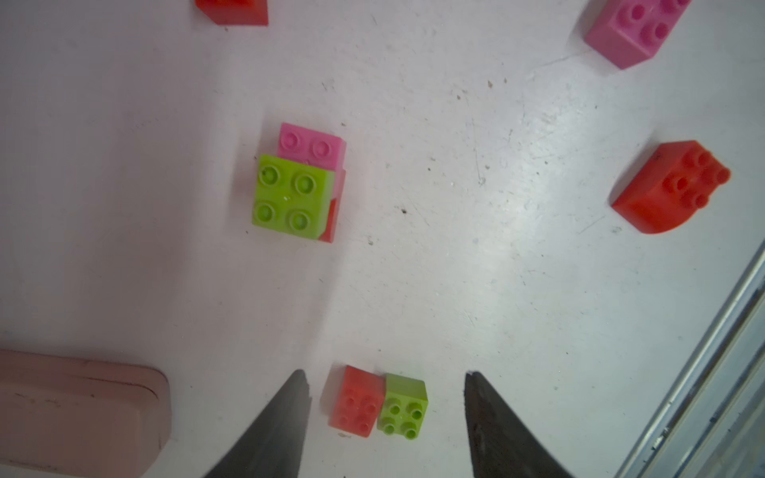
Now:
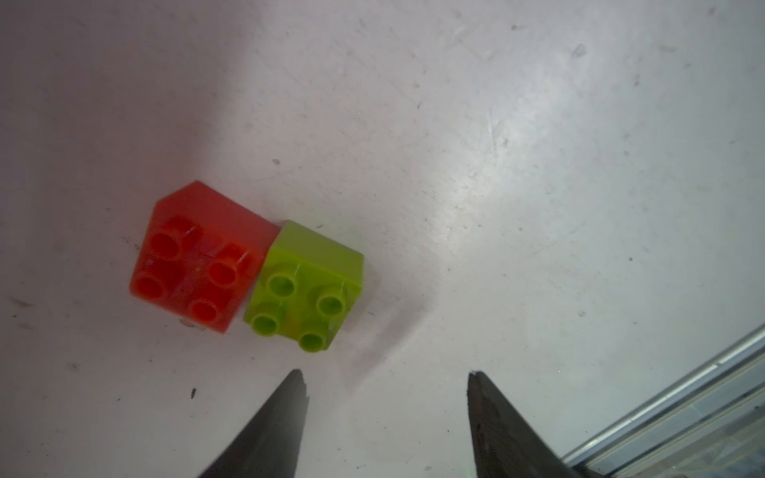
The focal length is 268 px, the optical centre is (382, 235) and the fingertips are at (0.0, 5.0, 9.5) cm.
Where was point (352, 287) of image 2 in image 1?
[424, 403]
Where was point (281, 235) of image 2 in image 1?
[387, 383]
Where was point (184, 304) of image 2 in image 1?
[355, 425]
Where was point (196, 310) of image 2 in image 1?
[360, 427]
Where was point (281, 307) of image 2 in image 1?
[396, 419]
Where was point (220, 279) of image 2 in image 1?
[370, 412]
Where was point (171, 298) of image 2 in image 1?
[350, 424]
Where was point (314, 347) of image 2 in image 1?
[412, 436]
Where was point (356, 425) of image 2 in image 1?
out of view
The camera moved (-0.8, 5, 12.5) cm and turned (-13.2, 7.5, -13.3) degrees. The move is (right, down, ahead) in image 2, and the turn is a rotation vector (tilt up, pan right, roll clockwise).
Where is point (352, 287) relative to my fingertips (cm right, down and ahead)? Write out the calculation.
In image 1: (424, 403)
Lens distortion: small, but non-square pixels can throw off triangulation
Depth by eye ≈ 8.6 cm
Right of the camera ≈ -1.0 cm
Down from the camera ≈ 1.5 cm
From the fingertips = (right, down, depth) − fingertips = (-1.0, 1.5, 8.6) − (0.0, 5.0, 9.5) = (-1.0, -3.5, -0.9) cm
Would the fingertips close on that exact spot? no
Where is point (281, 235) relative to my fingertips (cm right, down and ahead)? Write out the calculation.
In image 1: (387, 383)
Lens distortion: small, but non-square pixels can throw off triangulation
Depth by eye ≈ 8.7 cm
Right of the camera = (x − centre x) × depth ÷ focal length = (281 − 382) × 8.7 ÷ 268 = -3.3 cm
Down from the camera = (y − centre y) × depth ÷ focal length = (235 − 235) × 8.7 ÷ 268 = 0.0 cm
From the fingertips = (right, down, depth) − fingertips = (-3.3, 0.0, 8.7) − (0.0, 5.0, 9.5) = (-3.3, -5.0, -0.8) cm
Would the fingertips close on that exact spot? no
